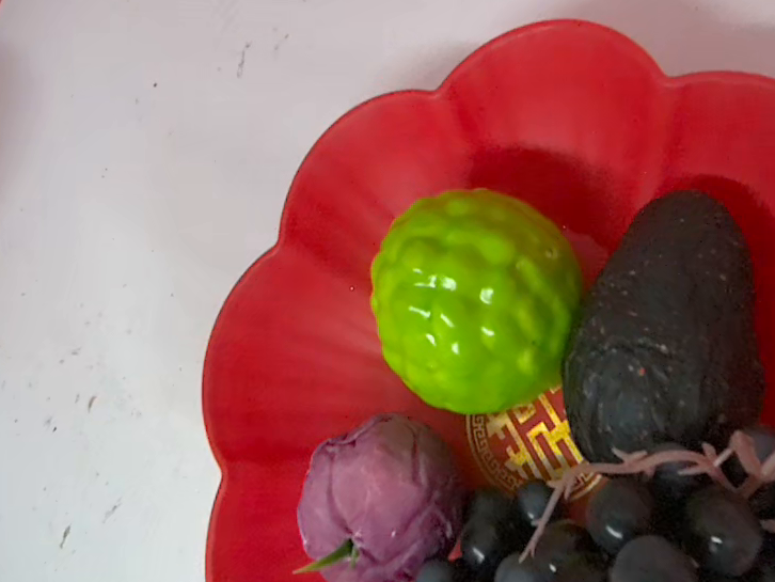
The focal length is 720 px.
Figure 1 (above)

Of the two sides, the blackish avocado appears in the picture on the right.
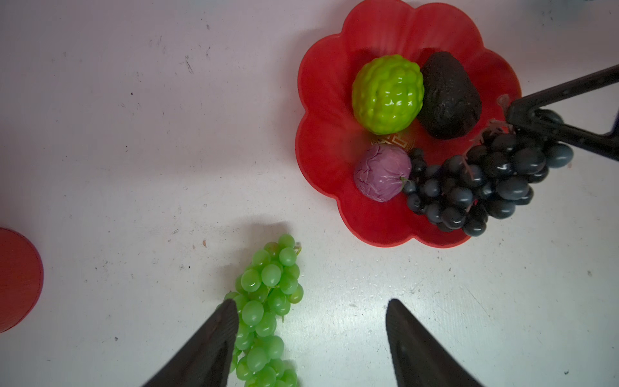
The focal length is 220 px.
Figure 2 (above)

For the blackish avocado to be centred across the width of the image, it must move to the left.
